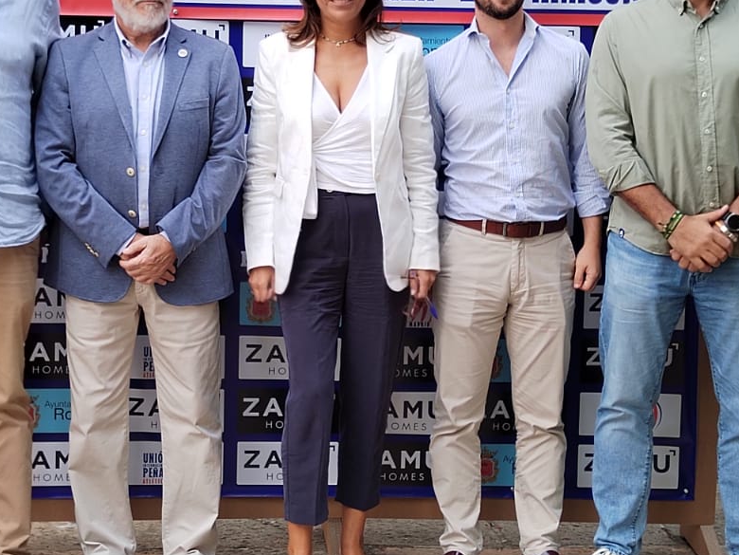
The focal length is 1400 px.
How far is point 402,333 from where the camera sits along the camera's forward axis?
170 inches

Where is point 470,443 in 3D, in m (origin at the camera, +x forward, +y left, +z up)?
(4.44, -0.32, -0.52)

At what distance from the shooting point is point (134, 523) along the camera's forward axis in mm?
5017

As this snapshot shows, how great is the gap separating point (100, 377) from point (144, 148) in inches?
27.7

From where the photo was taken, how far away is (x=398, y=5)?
452 centimetres

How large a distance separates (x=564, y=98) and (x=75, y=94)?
150 cm

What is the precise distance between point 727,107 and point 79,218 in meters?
1.92

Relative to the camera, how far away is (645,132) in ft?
13.8

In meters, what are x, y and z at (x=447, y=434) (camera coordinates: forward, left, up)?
(4.43, -0.24, -0.49)

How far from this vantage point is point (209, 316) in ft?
13.9

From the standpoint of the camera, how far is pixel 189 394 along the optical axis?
14.0 ft

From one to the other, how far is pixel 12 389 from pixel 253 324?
33.0 inches

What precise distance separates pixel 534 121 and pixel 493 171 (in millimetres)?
197

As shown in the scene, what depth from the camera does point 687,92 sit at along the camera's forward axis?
4.15 metres

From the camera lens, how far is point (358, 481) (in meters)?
4.32

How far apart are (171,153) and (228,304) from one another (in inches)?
26.8

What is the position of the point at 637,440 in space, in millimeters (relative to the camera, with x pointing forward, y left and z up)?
(4399, -826, -503)

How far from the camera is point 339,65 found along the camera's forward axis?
421 cm
